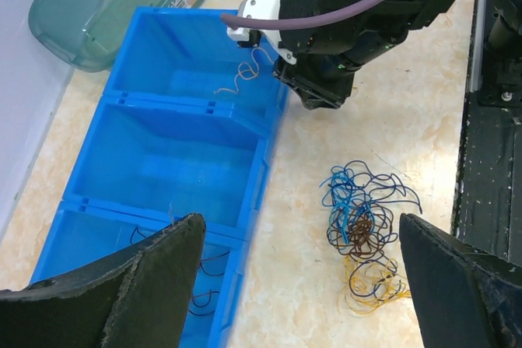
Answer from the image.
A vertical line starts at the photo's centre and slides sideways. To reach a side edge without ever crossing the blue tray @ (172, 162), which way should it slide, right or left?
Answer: Right.
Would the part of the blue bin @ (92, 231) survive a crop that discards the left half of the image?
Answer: No.
